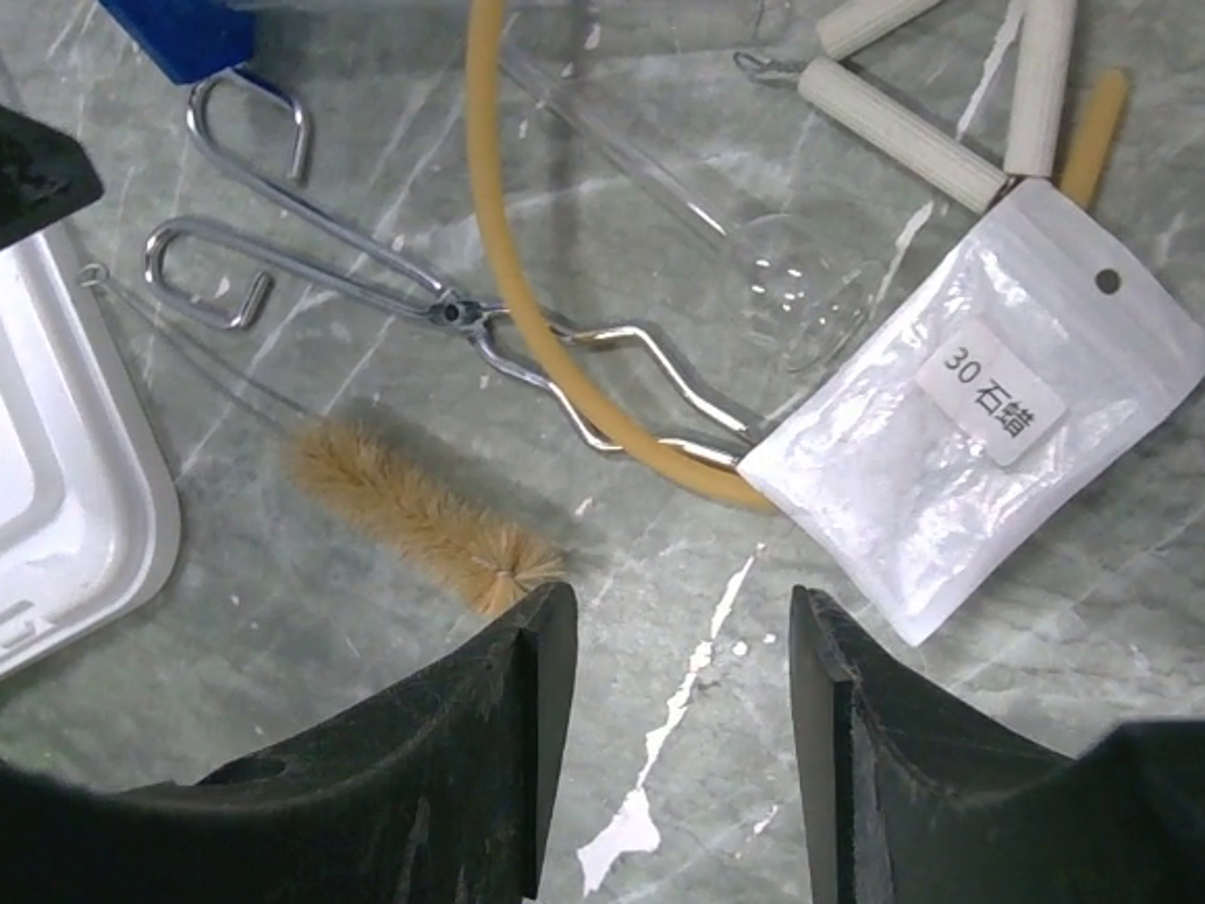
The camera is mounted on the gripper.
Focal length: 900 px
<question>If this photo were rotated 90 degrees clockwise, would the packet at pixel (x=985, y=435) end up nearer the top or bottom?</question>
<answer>bottom</answer>
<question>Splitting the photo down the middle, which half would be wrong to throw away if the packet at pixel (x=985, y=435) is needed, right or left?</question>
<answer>right</answer>
